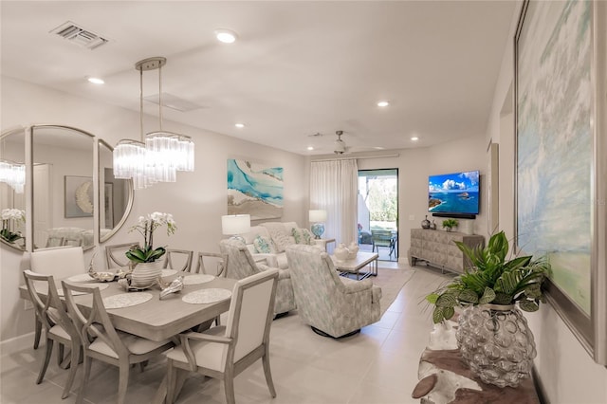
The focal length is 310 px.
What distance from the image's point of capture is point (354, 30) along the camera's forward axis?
224 cm

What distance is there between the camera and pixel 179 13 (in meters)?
2.03

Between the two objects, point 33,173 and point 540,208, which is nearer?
point 540,208

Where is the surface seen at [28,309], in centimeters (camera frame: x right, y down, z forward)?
(-281, 110, 320)

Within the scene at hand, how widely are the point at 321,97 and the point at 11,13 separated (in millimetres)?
2634

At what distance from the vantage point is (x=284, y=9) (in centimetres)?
199

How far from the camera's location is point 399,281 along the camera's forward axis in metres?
5.71

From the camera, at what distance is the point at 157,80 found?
3.10 m

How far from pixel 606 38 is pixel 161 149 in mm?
2876

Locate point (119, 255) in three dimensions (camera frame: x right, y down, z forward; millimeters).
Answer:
(-2307, 673, 3930)

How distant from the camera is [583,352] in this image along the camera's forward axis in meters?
0.75

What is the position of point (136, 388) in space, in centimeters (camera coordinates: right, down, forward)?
(-131, 146, 244)

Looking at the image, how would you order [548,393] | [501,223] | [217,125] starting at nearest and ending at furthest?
[548,393]
[501,223]
[217,125]

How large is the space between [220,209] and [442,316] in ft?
15.8

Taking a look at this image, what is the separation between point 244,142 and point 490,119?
164 inches

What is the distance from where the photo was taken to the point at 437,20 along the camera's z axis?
83.3 inches

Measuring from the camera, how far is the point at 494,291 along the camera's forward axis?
1.03 m

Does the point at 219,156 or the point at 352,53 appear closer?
the point at 352,53

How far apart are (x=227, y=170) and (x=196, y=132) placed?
89cm

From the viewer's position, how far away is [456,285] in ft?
3.73

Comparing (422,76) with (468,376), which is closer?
(468,376)

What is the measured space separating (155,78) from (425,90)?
2.81 m

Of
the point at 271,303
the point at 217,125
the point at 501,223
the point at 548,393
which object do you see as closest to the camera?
the point at 548,393
